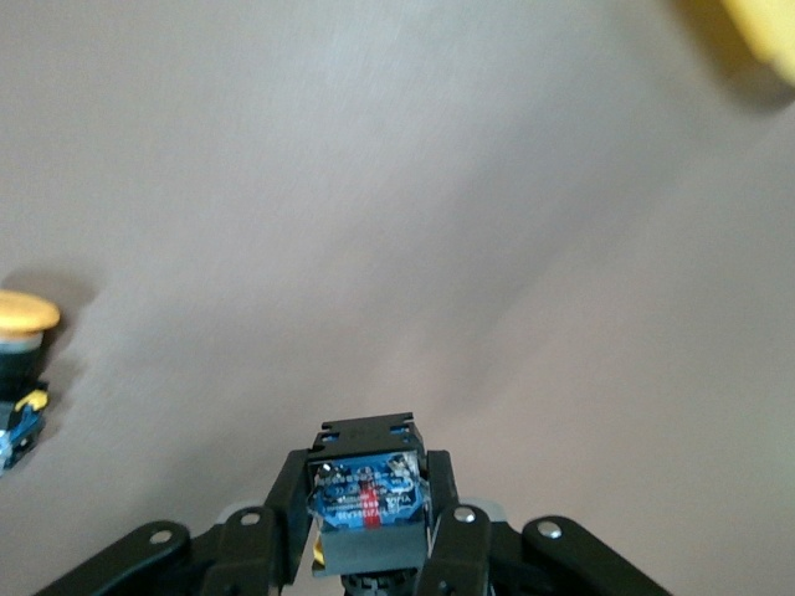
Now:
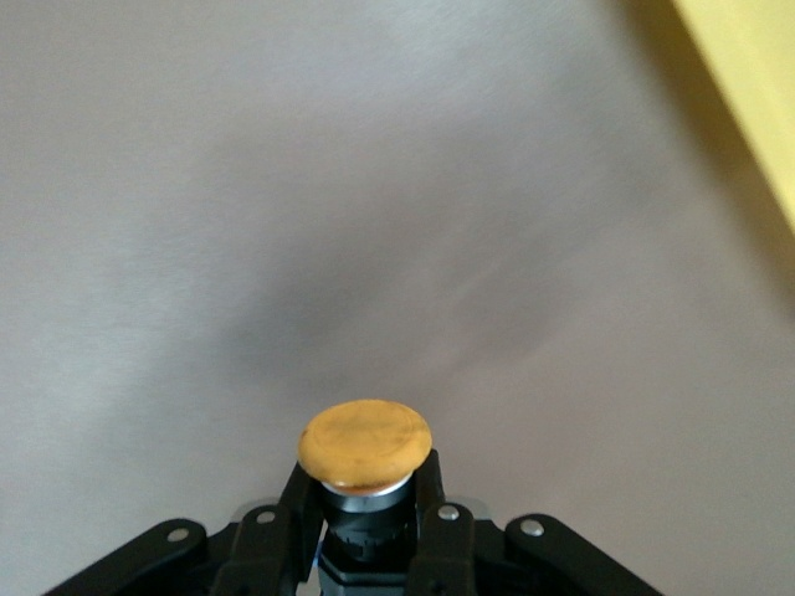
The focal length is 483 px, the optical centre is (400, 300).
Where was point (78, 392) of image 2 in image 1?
[36, 201]
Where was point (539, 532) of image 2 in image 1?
on the gripper
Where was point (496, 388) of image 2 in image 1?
[495, 178]
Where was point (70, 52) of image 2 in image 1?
out of view
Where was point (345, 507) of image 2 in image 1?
moved
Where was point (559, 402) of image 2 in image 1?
[557, 194]
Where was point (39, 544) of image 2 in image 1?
out of view
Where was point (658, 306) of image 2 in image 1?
[628, 85]
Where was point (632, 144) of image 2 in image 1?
out of view
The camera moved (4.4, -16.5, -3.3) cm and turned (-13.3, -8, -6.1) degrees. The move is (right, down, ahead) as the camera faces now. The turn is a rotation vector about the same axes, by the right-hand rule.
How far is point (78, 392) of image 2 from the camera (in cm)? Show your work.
Match in image 1: (36, 201)
Lens distortion: small
Without the rotation = (36, 201) rotated by (13.3, 8, 6.1) degrees = (125, 56)
Shift in y = 56 − 392 = -336 px
Pixels from centre = 56 − 300 = -244 px
Depth = (focal length × move down − pixels from centre × move ahead) / shift = (483 × (-16.5) − (-244) × (-3.3)) / (-336) = (-7969.5 − 805.2) / (-336) = -8774.7 / (-336) = 26.1 cm
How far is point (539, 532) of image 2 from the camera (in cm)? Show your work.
Match in image 1: it moves with the camera, so can't triangulate
Depth by eye ≈ 10.5 cm
